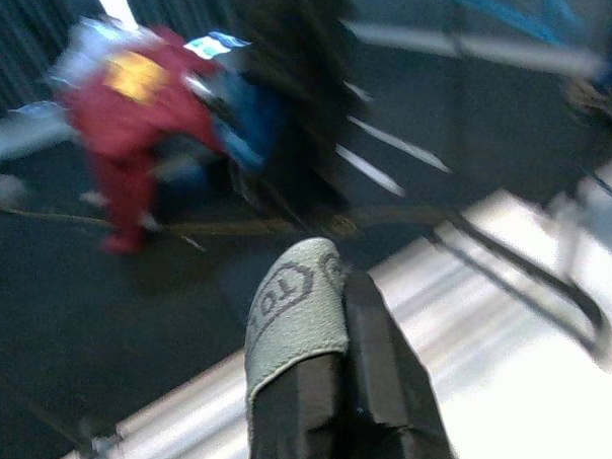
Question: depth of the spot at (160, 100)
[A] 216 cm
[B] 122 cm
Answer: B

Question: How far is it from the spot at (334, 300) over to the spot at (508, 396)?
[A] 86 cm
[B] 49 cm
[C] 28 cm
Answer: A

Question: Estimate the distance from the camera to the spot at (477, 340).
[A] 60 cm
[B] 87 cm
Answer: B

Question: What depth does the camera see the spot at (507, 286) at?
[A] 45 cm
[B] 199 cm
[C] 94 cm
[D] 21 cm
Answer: C

